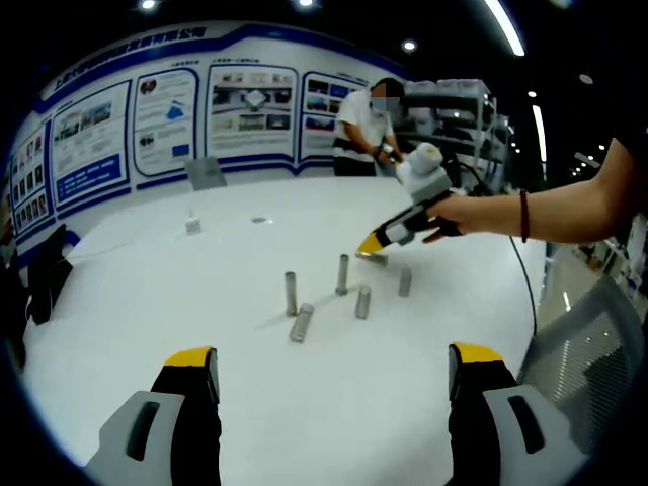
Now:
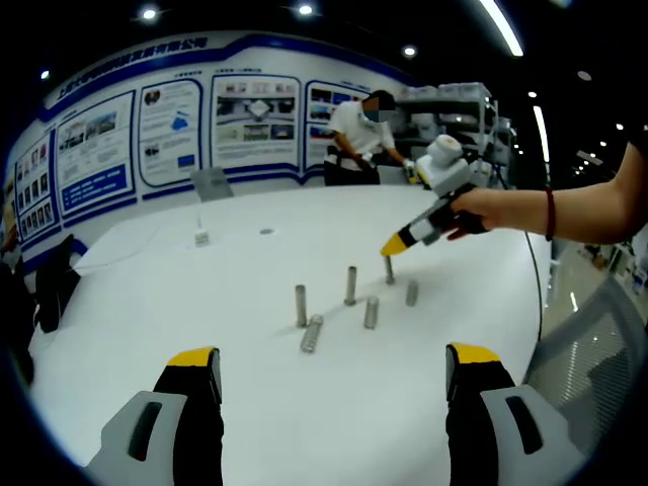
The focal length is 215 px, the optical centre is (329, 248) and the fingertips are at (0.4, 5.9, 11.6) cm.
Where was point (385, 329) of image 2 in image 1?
[377, 320]
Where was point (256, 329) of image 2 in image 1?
[245, 318]
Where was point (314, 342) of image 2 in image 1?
[304, 331]
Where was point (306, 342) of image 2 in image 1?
[296, 332]
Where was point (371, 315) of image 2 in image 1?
[362, 305]
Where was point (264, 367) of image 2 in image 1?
[253, 357]
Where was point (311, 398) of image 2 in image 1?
[301, 390]
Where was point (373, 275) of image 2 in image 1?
[365, 265]
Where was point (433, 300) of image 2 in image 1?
[426, 292]
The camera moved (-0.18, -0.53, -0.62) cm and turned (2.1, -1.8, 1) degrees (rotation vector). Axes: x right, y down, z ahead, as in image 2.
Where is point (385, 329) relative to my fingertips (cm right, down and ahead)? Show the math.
Same point in image 1: (377, 320)
Lens distortion: small
With the camera's turn undone = (377, 320) rotated by (-2.1, 1.8, -1) degrees = (386, 329)
Shift in x = 386 - 385 = 1 px, too small to triangulate
Depth ≈ 25.2 cm
Right of the camera ≈ 7.1 cm
Down from the camera ≈ 10.3 cm
From the fingertips = (right, down, depth) - fingertips = (7.1, 10.3, 25.2) - (0.4, 5.9, 11.6) = (6.7, 4.4, 13.6) cm
Between the fingers? no
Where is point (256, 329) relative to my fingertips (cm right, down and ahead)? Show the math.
Same point in image 1: (245, 318)
Lens distortion: small
With the camera's turn undone = (245, 318) rotated by (-2.1, 1.8, -1) degrees = (253, 327)
Shift in x = 253 - 256 = -3 px, too small to triangulate
Depth ≈ 24.4 cm
Right of the camera ≈ -9.1 cm
Down from the camera ≈ 10.1 cm
From the fingertips = (right, down, depth) - fingertips = (-9.1, 10.1, 24.4) - (0.4, 5.9, 11.6) = (-9.5, 4.2, 12.8) cm
Between the fingers? no
